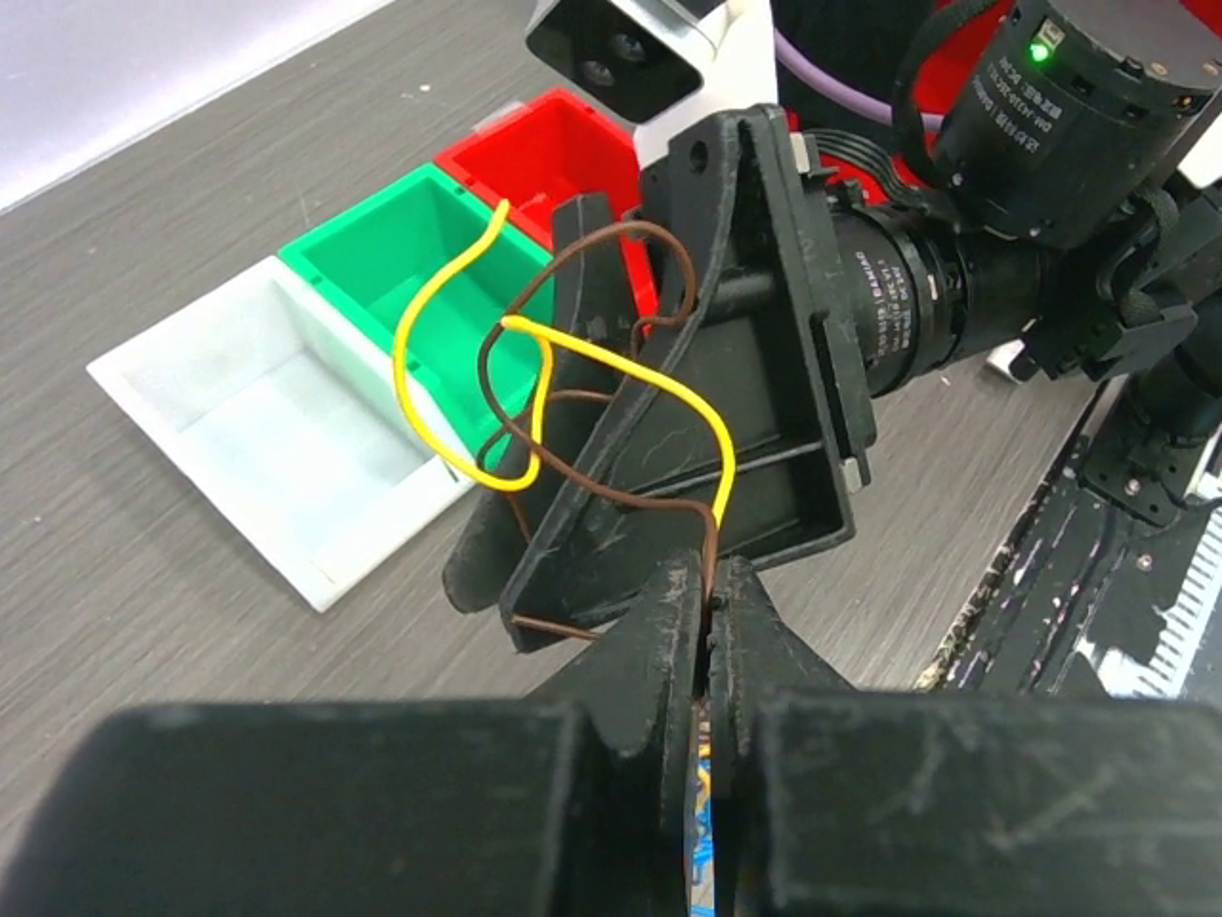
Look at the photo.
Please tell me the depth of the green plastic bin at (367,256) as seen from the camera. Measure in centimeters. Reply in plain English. The green plastic bin at (367,256) lies at roughly 54.8 cm from the camera.
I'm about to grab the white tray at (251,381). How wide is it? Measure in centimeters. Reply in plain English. The white tray at (251,381) is approximately 11.9 cm in width.
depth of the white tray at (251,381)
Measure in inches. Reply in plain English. The camera is separated from the white tray at (251,381) by 21.1 in.
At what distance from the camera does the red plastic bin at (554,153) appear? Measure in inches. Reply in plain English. The red plastic bin at (554,153) appears at a camera distance of 24.9 in.
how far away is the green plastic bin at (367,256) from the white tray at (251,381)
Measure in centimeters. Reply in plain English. The 3D distance between the white tray at (251,381) and the green plastic bin at (367,256) comes to 11.1 cm.
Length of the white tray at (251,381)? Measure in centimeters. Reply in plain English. A ruler laid along the white tray at (251,381) would read about 18.5 cm.
